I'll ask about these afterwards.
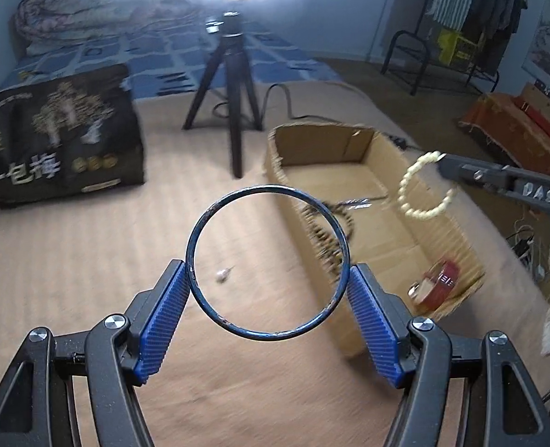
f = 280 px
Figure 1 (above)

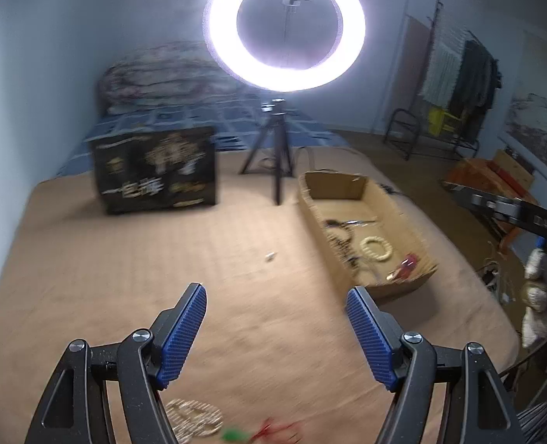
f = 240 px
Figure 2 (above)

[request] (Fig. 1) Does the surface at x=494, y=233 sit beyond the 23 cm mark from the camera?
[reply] yes
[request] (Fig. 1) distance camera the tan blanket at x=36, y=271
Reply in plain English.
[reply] The tan blanket at x=36, y=271 appears at a camera distance of 21.6 cm.
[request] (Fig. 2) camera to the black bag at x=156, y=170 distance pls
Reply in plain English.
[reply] The distance between the lens and the black bag at x=156, y=170 is 37.2 cm.
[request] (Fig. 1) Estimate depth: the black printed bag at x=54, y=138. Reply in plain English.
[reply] In camera coordinates, the black printed bag at x=54, y=138 has a depth of 23.1 cm.
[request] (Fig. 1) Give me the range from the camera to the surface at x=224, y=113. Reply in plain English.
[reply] The z-distance from the camera to the surface at x=224, y=113 is 43.9 cm.
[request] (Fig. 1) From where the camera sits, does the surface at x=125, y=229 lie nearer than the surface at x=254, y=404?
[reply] no
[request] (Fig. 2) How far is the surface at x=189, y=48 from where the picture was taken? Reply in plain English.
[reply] The surface at x=189, y=48 is at a depth of 82.0 cm.
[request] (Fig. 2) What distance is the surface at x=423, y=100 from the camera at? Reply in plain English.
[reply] The depth of the surface at x=423, y=100 is 157.3 cm.
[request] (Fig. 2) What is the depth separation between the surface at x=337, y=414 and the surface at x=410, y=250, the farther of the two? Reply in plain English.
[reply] The additional distance from the camera to the surface at x=410, y=250, beyond the surface at x=337, y=414, is 17.6 cm.
